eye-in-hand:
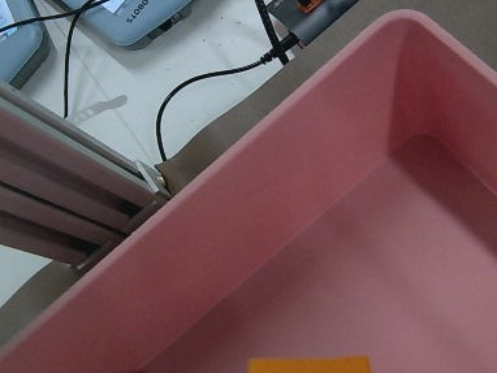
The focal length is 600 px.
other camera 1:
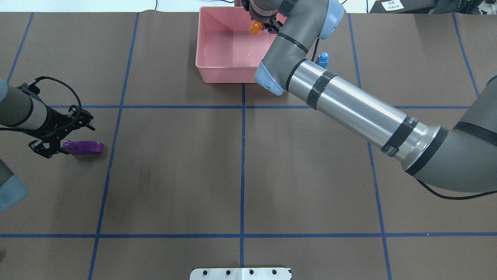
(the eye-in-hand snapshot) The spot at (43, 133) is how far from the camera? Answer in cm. 25.1 centimetres
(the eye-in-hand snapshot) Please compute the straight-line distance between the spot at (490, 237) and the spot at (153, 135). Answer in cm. 30.5 centimetres
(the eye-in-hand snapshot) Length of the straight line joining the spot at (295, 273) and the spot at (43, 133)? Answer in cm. 14.7 centimetres
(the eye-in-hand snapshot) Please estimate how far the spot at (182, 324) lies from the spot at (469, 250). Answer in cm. 15.2 centimetres
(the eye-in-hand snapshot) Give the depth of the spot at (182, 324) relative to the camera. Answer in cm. 32.5 centimetres
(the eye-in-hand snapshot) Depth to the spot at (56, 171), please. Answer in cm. 27.7 centimetres
